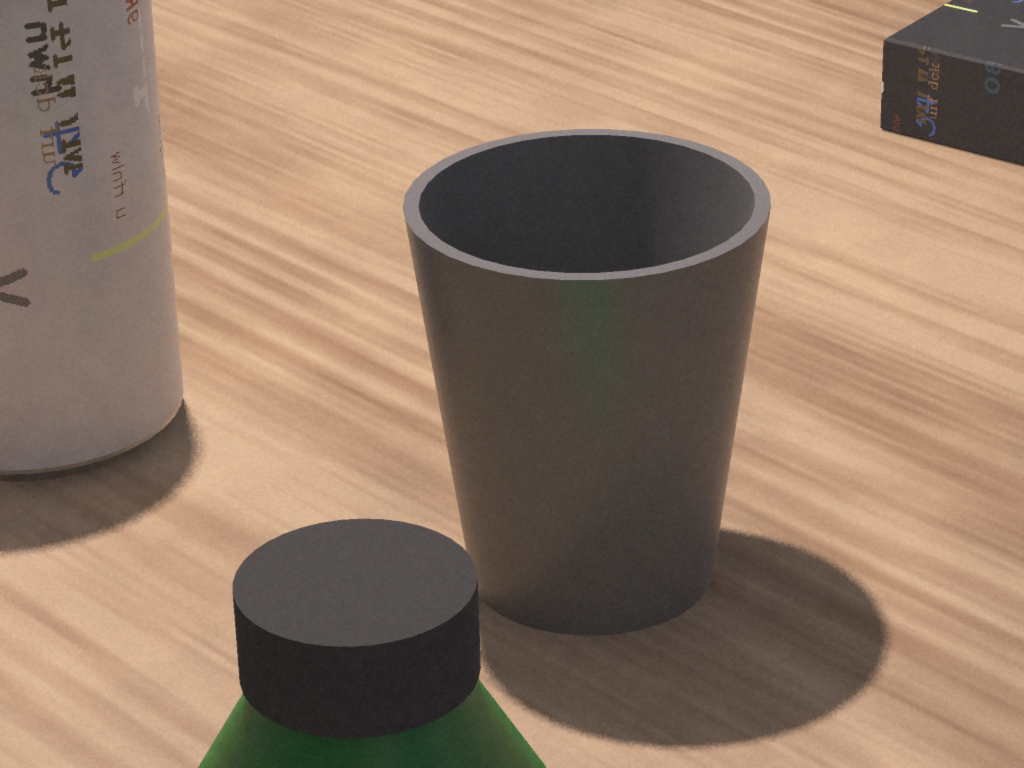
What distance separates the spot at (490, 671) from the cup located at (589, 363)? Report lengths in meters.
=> 0.068
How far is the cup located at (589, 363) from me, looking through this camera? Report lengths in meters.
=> 0.557
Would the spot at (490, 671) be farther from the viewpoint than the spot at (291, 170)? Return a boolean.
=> false
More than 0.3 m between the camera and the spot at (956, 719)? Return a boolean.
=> true
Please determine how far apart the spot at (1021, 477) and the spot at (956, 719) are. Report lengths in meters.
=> 0.095
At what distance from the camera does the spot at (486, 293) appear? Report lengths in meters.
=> 0.555
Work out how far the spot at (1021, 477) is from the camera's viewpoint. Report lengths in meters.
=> 0.646
